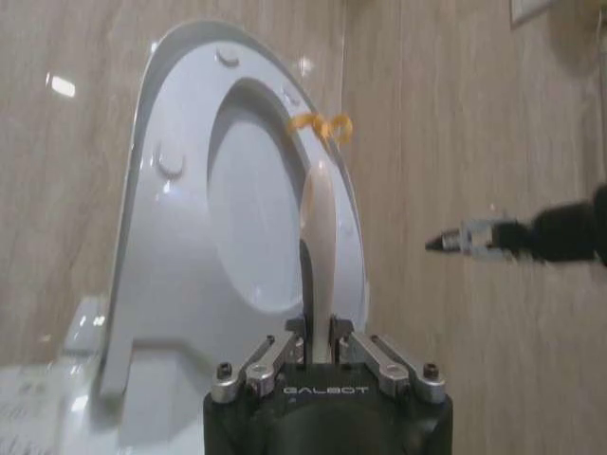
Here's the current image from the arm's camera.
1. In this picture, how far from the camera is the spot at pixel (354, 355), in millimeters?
153
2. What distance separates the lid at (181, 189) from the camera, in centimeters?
36.6
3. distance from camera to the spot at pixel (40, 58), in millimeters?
558
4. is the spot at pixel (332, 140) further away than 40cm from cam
Yes
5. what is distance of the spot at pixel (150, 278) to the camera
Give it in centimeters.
34.0
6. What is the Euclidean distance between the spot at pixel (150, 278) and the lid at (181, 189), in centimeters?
8.4
